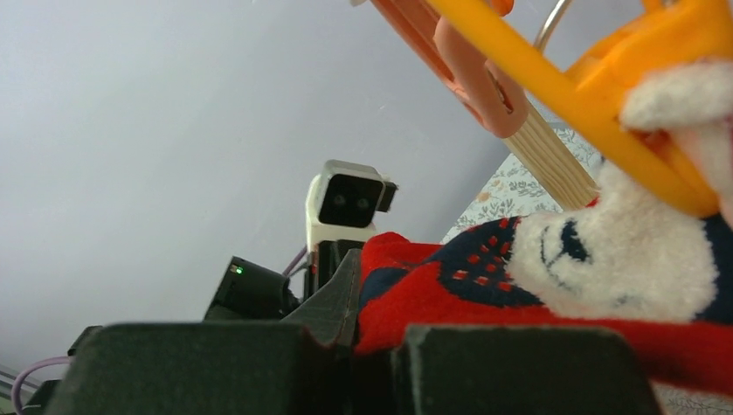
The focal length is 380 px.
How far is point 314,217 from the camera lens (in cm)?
26.1

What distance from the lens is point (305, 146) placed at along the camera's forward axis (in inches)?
29.71

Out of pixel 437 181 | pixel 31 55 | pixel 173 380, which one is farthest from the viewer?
pixel 437 181

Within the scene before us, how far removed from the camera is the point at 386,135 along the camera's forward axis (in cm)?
79.7

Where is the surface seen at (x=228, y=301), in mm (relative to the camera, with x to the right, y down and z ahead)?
(-106, 72, 289)

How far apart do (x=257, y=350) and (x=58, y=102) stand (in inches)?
31.74

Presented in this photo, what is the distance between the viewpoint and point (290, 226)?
0.776 metres

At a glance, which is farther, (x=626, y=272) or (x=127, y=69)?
(x=127, y=69)

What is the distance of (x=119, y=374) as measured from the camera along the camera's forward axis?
0.031m

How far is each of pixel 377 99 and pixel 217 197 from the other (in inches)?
14.74

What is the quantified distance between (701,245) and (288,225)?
0.746m

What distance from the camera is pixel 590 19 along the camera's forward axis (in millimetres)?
518

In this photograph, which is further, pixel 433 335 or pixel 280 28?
pixel 280 28

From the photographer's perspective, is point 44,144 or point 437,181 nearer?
point 44,144

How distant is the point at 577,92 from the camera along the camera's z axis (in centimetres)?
6.5

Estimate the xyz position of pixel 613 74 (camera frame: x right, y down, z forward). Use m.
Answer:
(0.042, -0.022, 0.063)

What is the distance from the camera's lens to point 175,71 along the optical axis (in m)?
0.668

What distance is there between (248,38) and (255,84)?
8.1 cm

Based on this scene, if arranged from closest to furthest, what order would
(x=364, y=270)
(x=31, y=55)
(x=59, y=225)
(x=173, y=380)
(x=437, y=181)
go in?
1. (x=173, y=380)
2. (x=364, y=270)
3. (x=31, y=55)
4. (x=59, y=225)
5. (x=437, y=181)

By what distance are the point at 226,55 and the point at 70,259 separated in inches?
18.30

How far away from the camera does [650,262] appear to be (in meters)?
0.066

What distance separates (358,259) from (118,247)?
729 millimetres

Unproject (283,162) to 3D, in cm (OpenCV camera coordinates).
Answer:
(-16.3, -8.9, 74.9)
